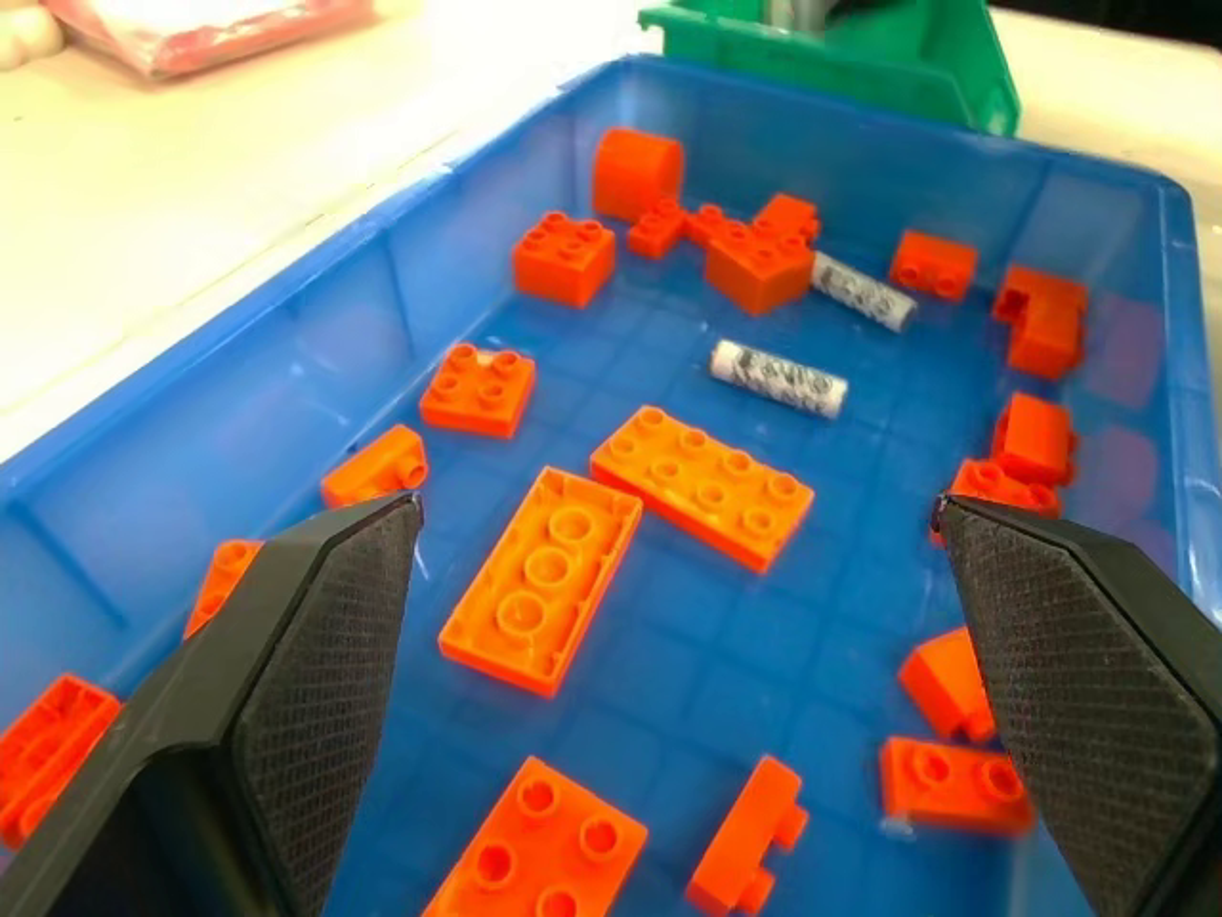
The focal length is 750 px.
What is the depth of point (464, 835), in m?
0.159
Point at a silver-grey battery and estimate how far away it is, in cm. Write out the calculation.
Position in the image: (783, 381)
Edge pixels: (711, 356), (843, 400)
Size in the image = √((843 − 711)² + (400 − 356)²) = 139 px
Physical size ≈ 4.6 cm
Distance from the camera = focal length × physical size ÷ size in the image = 750 × 4.6 ÷ 139 = 24.8 cm
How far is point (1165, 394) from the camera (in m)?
0.189
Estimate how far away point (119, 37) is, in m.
0.406
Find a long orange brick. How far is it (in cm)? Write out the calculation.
Position in the image: (520, 621)
Edge pixels: (492, 552), (598, 605)
Size in the image = √((598 − 492)² + (605 − 552)²) = 119 px
Physical size ≈ 3.2 cm
Distance from the camera = focal length × physical size ÷ size in the image = 750 × 3.2 ÷ 119 = 20.2 cm
